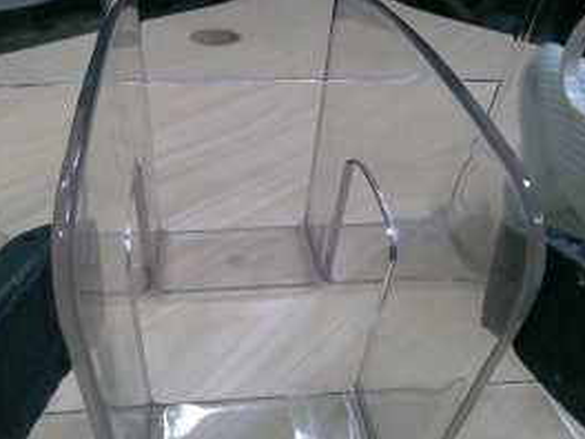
Operator: In this image, which is closer: point x=249, y=318 or point x=581, y=87?
Robot: point x=581, y=87
Operator: Which is nearer in depth, point x=300, y=397 or point x=238, y=251?
Robot: point x=300, y=397
Operator: Judging from the image, how far is point x=575, y=320 from point x=238, y=251? Measure in centimeters. Number only.
Robot: 18.5
Operator: Need the closer of point x=253, y=304 and point x=512, y=7 to the camera.
Robot: point x=512, y=7
Operator: quick q: point x=575, y=320 under 14 cm from the cam?
Robot: Yes.
Operator: Distance between point x=581, y=87 and point x=512, y=7 please
Measure in centimeters. Number only.
Robot: 3.9
